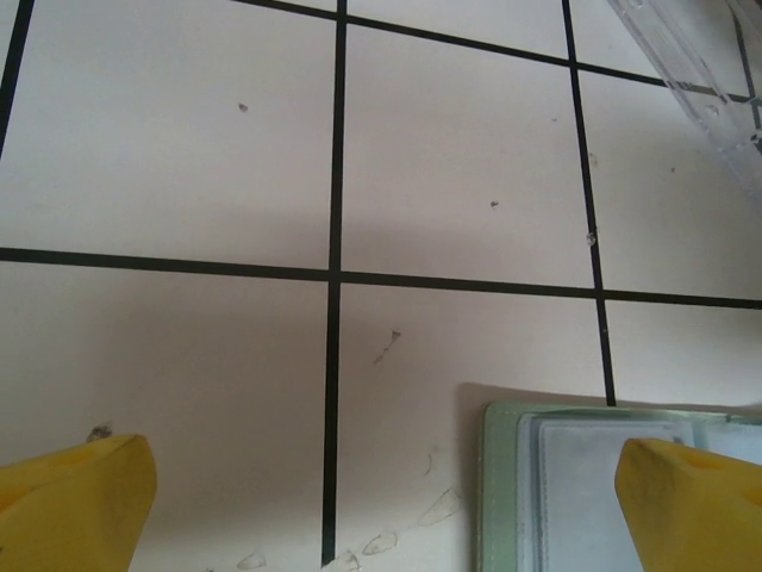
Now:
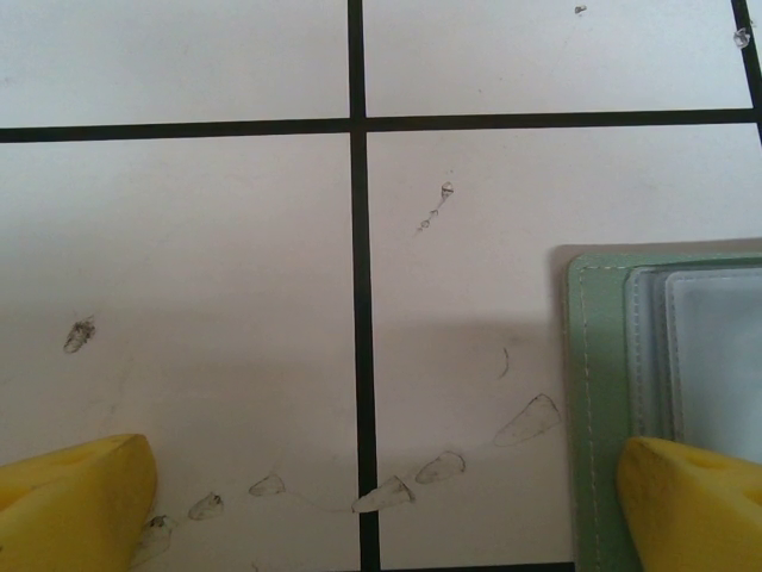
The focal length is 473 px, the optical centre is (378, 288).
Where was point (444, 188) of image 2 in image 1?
[394, 332]
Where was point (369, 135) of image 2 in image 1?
[342, 285]
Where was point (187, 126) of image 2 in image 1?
[198, 264]
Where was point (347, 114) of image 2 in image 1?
[326, 267]
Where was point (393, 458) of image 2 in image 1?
[347, 534]
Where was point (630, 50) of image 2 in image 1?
[524, 238]
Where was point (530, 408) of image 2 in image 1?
[443, 497]
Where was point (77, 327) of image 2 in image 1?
[96, 430]
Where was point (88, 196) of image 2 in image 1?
[109, 316]
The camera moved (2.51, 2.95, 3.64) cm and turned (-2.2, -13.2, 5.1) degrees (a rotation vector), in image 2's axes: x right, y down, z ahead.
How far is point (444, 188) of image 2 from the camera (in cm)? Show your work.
Same point in image 1: (394, 332)
Lens distortion: small
Corrected for the turn = (394, 332) rotated by (2.2, 13.2, -5.1) degrees = (509, 308)
Parallax in y = 308 − 188 = 120 px
Pixels from centre = 308 − 288 = 20 px
Depth = (focal length × move down − pixels from centre × move ahead) ÷ parallax = (473 × 2.95 − 20 × 3.64) ÷ 120 = (1395.35 − 72.8) ÷ 120 = 1322.55 ÷ 120 = 11.0 cm
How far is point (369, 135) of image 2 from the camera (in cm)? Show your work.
Same point in image 1: (342, 285)
Lens distortion: small
Corrected for the turn = (342, 285) rotated by (2.2, 13.2, -5.1) degrees = (451, 265)
Parallax in y = 265 − 135 = 130 px
Pixels from centre = 265 − 288 = -23 px
Depth = (focal length × move down − pixels from centre × move ahead) ÷ parallax = (473 × 2.95 − (-23) × 3.64) ÷ 130 = (1395.35 − (-83.72)) ÷ 130 = 1479.07 ÷ 130 = 11.4 cm
